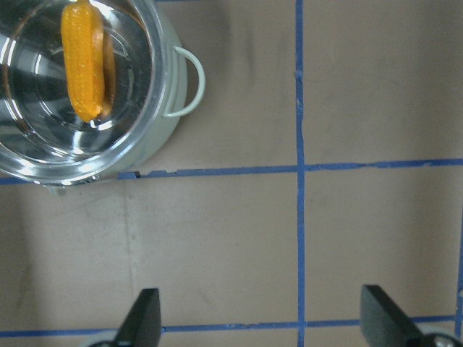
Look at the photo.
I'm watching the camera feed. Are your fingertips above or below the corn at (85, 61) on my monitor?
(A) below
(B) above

A

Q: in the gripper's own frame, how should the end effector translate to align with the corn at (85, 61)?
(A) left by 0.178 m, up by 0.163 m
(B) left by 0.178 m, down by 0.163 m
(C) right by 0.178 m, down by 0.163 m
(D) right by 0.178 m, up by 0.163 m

A

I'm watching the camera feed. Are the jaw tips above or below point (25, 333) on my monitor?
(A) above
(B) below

A

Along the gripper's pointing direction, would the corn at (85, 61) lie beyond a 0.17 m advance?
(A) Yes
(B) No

A

